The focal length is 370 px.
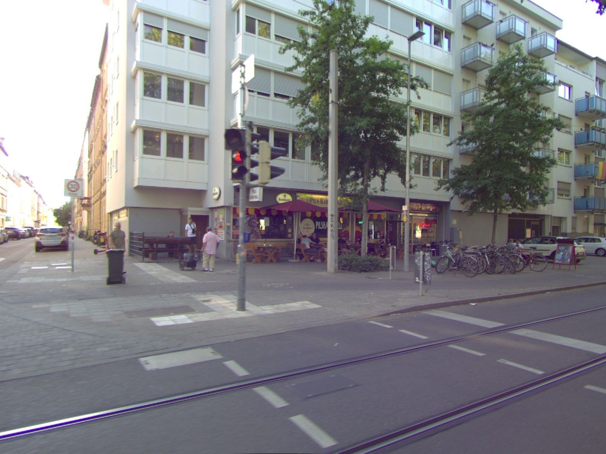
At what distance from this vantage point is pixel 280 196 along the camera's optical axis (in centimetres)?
1911

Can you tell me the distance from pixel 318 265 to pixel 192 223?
6662mm

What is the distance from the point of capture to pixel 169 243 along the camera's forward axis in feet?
58.5

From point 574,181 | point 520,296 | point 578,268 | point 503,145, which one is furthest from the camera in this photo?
point 574,181

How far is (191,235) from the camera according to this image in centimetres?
1770

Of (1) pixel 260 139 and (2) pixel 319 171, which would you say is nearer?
(1) pixel 260 139

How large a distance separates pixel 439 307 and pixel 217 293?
4793mm

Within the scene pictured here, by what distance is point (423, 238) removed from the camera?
26.7 meters

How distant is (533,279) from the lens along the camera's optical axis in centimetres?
1239

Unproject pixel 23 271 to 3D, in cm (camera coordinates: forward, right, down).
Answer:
(1140, -893, 137)

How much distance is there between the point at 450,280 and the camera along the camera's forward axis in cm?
1148

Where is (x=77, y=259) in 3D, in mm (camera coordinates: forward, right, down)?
(15546, -9721, 1356)

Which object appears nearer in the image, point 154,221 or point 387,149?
point 387,149

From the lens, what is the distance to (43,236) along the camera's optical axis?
22.6m

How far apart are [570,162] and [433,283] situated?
32.0 meters

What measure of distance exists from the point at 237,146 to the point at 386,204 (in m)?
17.8

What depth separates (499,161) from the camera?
19.4 meters

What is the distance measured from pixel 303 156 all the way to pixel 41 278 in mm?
12381

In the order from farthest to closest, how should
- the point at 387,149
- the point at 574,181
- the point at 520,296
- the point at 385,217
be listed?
the point at 574,181, the point at 385,217, the point at 387,149, the point at 520,296

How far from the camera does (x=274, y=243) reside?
1704 cm

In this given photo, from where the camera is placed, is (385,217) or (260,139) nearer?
(260,139)

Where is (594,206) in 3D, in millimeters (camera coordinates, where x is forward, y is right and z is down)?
(34101, 25383, -1734)

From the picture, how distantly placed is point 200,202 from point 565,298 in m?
16.0
